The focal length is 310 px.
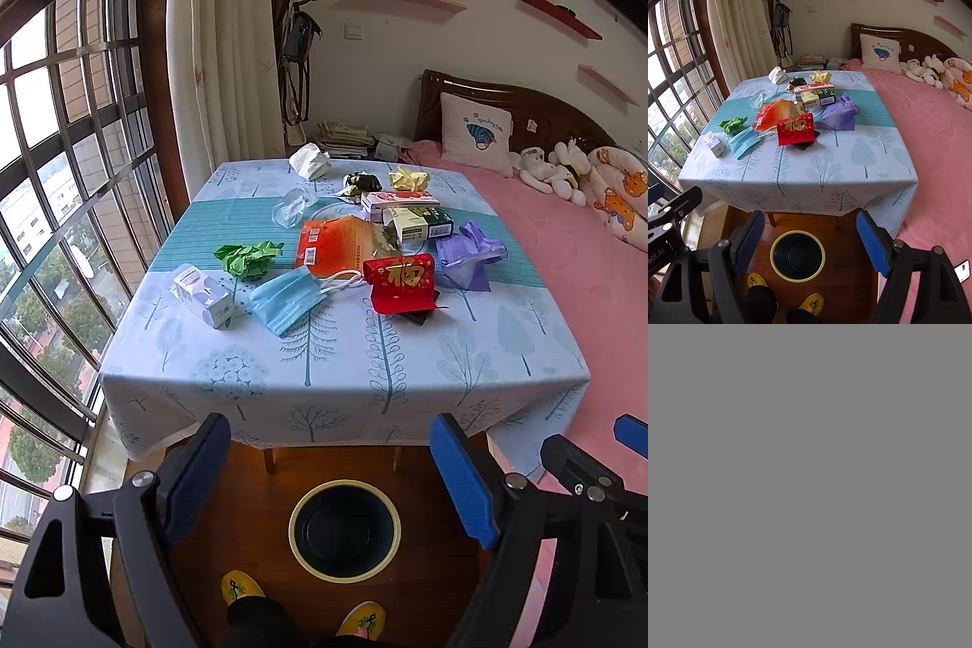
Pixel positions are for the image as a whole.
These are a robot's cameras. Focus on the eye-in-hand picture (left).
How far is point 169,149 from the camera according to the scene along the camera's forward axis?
73.1 centimetres

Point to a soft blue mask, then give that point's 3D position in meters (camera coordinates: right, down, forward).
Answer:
(286, 301), at (-0.045, -0.026, 0.361)

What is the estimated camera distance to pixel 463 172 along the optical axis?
1068 millimetres

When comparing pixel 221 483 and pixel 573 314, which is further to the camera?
pixel 221 483

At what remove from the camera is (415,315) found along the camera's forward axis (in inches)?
14.36

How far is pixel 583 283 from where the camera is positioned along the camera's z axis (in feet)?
2.165

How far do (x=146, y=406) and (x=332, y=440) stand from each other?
0.263 metres

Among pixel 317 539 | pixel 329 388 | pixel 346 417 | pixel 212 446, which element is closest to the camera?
pixel 212 446

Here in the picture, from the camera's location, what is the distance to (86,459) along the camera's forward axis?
508mm

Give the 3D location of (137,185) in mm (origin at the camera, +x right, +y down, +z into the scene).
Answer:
(-540, -409, 708)

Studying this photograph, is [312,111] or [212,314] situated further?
[312,111]

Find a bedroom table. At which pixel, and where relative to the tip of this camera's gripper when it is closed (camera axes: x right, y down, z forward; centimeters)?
(428,369), offset (11.3, 0.8, 19.0)

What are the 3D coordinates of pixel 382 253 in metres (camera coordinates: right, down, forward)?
(0.085, -0.102, 0.433)

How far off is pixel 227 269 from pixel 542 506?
40.7cm

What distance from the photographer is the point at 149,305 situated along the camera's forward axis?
1.243 feet

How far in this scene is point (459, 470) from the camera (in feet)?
0.287

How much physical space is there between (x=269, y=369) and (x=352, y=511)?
0.652 metres

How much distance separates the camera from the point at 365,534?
2.347ft

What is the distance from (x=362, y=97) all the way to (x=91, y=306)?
149.2 centimetres
